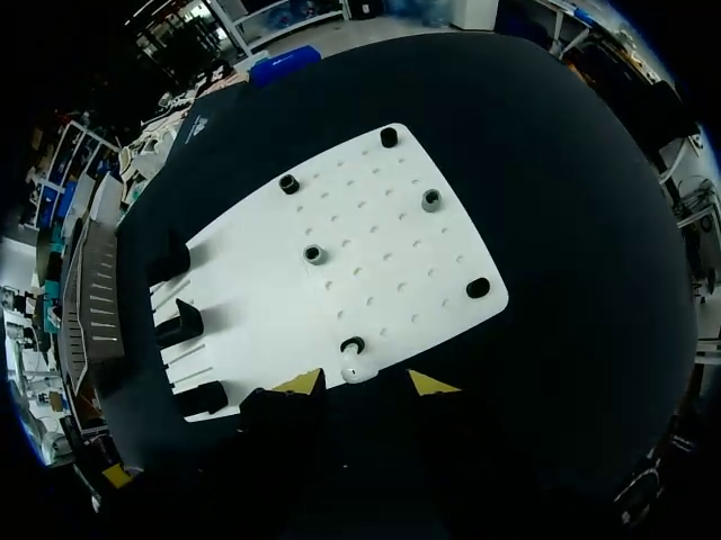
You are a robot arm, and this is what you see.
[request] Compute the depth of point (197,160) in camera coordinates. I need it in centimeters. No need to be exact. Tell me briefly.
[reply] Roughly 21 cm from the viewpoint.
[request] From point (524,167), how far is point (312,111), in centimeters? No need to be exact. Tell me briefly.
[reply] It's about 20 cm.
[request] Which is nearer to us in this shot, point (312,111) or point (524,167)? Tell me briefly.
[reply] Point (524,167) is closest.
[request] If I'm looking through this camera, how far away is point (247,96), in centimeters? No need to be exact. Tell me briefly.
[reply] Approximately 21 cm.
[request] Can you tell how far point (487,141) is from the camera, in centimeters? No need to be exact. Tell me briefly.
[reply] Roughly 15 cm.
